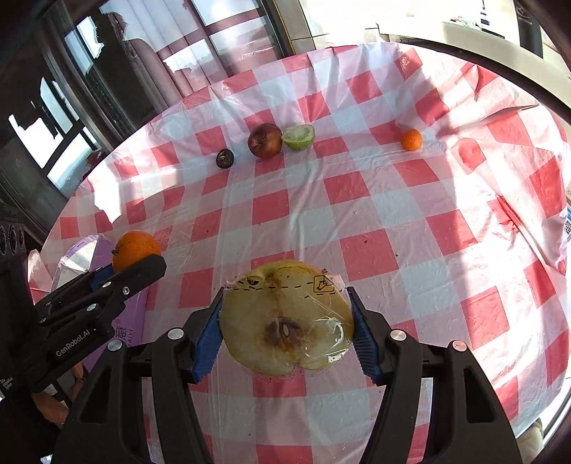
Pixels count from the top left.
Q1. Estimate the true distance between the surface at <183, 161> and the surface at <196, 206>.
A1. 125 mm

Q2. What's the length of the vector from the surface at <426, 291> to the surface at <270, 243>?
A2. 195 mm

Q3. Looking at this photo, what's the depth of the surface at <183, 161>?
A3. 421 mm

